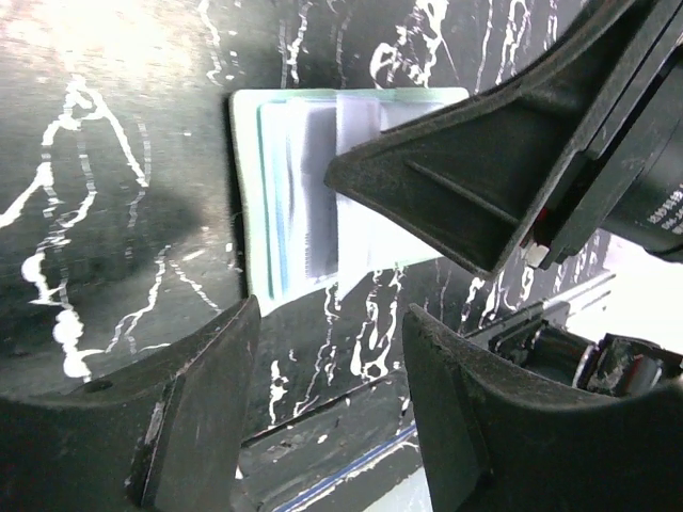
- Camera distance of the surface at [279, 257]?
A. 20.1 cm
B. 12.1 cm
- A
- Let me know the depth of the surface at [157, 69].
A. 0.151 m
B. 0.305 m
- A
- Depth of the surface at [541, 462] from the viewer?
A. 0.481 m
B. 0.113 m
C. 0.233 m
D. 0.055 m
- D
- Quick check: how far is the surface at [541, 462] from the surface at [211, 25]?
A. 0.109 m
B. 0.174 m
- B
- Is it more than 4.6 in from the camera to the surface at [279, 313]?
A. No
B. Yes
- B
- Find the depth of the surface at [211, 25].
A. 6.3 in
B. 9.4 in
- A
